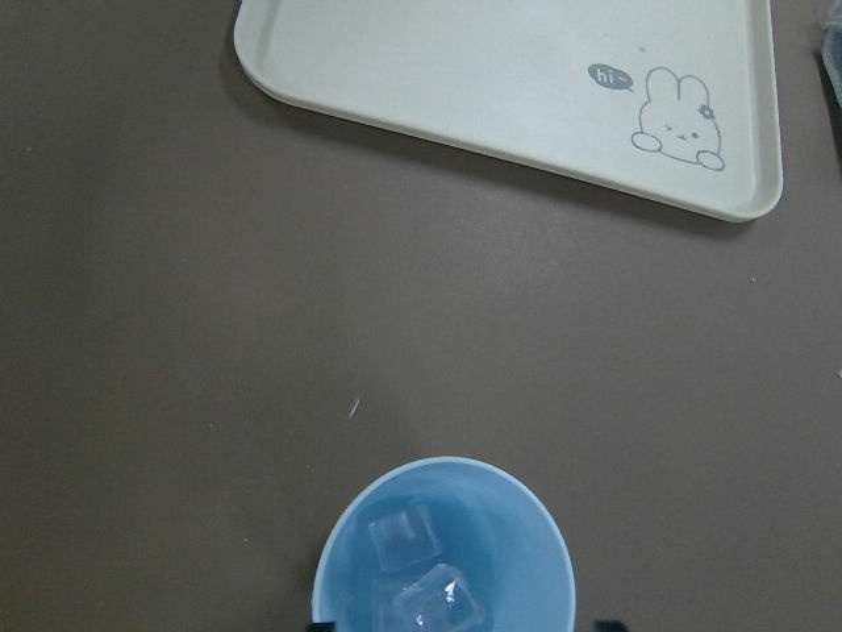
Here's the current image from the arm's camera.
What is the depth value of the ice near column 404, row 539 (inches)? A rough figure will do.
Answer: 10 in.
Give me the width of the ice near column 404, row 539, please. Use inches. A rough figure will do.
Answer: 1 in.
